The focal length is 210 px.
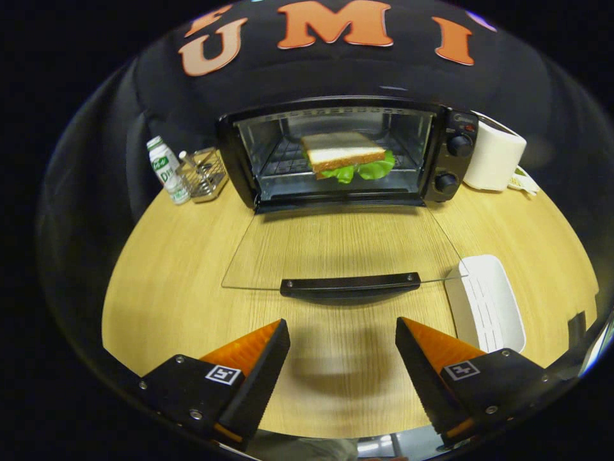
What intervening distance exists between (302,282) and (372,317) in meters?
0.092

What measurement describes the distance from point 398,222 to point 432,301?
0.143 meters

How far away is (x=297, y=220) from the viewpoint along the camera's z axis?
0.323 meters

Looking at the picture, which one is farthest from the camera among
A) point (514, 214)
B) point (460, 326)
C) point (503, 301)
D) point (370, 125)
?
point (370, 125)

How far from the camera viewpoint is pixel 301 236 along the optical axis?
0.297m

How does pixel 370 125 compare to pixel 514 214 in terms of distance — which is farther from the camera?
pixel 370 125

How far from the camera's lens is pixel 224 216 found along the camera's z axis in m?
0.362

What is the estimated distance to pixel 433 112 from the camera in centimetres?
16.9

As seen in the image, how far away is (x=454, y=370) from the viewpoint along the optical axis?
0.051 m

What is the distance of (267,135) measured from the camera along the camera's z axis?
0.313 meters

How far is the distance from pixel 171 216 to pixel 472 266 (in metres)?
0.540

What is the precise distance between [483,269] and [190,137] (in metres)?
1.039

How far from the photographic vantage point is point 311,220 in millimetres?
318

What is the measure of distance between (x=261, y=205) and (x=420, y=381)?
0.992ft

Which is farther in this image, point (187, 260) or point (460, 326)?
point (187, 260)

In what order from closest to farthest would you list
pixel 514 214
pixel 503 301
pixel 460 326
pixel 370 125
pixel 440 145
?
pixel 503 301
pixel 460 326
pixel 440 145
pixel 514 214
pixel 370 125

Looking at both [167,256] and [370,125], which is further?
[370,125]

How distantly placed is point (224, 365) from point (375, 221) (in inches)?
11.01

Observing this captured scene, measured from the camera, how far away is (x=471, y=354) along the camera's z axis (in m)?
0.062

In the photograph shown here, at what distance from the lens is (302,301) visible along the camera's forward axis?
0.740 ft

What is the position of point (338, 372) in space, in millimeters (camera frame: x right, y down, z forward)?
(25, 160, 159)

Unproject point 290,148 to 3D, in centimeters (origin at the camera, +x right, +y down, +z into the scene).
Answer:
(-3.7, -18.6, 38.6)

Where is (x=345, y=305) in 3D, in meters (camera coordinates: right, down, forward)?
(0.040, 0.095, 0.214)
